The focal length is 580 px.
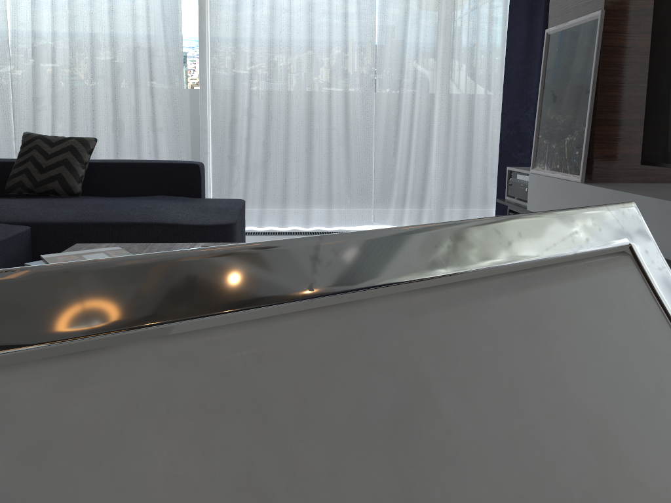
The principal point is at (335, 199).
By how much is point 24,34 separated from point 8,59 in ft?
0.64

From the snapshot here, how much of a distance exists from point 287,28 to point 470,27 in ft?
4.09

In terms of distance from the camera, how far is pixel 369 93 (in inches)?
156

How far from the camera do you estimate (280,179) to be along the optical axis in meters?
3.99

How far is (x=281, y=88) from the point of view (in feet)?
12.9

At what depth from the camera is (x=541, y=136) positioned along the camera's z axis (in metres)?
2.83

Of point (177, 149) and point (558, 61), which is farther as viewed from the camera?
point (177, 149)

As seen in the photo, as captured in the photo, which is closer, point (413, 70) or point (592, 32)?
point (592, 32)

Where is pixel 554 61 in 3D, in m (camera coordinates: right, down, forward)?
(1.03, -0.66, 2.74)

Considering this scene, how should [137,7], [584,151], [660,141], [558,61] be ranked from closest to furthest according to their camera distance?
[660,141]
[584,151]
[558,61]
[137,7]

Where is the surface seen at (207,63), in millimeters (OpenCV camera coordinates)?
(-880, -934, 3974)

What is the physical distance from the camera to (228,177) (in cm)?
393

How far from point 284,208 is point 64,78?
67.0 inches

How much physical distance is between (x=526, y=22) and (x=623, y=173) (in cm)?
192

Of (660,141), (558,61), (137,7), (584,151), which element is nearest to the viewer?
(660,141)

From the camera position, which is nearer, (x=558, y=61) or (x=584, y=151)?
(x=584, y=151)

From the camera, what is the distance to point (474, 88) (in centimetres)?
400

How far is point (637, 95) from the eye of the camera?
2400 millimetres

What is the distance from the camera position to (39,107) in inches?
150

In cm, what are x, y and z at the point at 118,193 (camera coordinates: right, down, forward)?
(-124, -4, 332)

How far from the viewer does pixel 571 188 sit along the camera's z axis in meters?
2.49

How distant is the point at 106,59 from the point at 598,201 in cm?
317

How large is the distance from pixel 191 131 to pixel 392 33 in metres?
1.55
